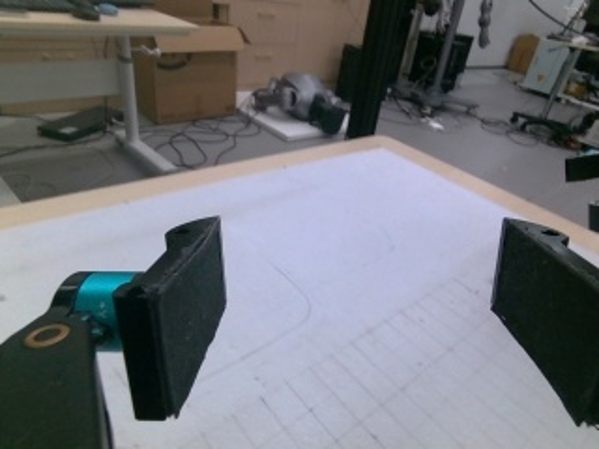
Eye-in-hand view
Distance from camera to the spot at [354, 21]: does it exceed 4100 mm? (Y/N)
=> N
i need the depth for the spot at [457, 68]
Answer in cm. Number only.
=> 381.0
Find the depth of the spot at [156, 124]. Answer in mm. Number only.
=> 2322
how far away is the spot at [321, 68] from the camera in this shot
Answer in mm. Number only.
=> 3242
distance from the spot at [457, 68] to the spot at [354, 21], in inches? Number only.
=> 48.2
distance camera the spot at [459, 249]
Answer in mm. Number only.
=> 418
